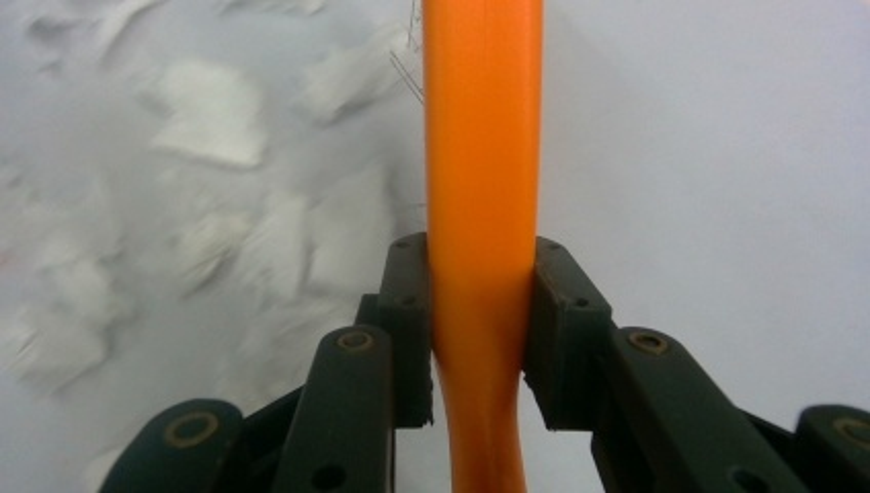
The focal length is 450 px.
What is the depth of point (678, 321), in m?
0.20
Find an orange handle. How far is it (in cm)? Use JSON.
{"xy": [481, 42], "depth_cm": 7.8}
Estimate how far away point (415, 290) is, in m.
0.08
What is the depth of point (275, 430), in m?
0.07
